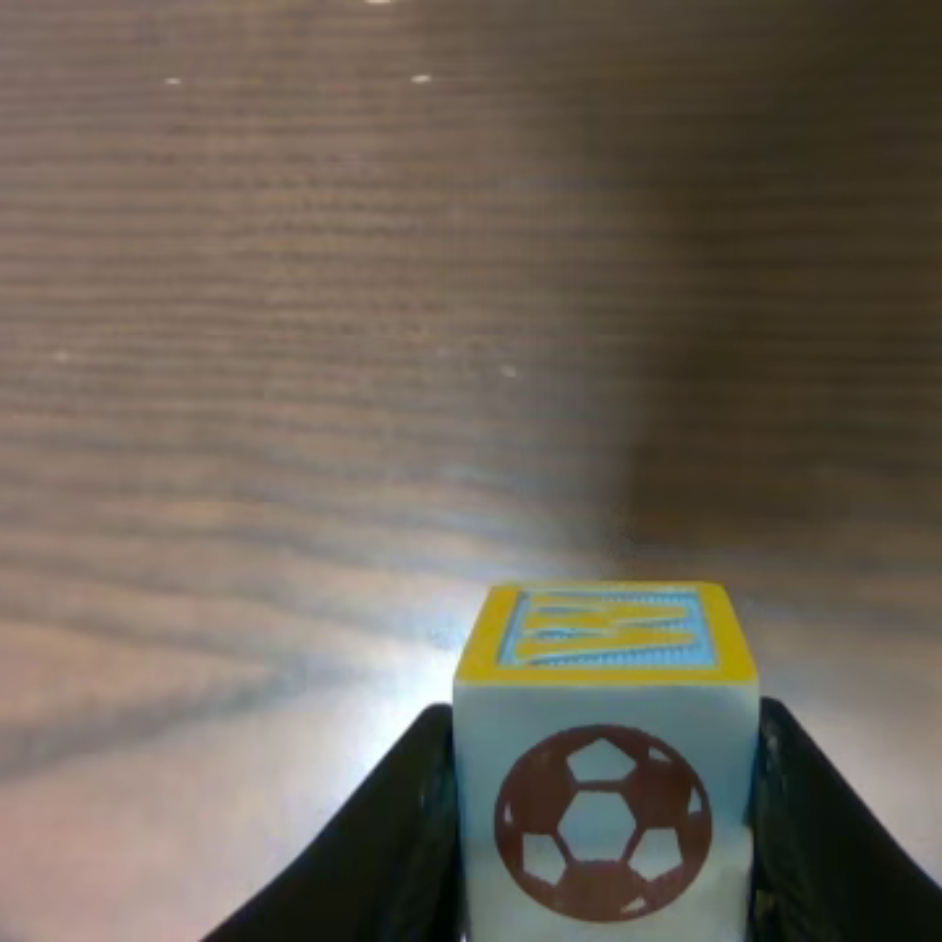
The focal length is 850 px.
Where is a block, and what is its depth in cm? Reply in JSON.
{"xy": [608, 702], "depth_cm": 7.9}
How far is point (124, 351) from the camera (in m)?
0.166
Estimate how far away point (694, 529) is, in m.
0.152
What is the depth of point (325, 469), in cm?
16.1
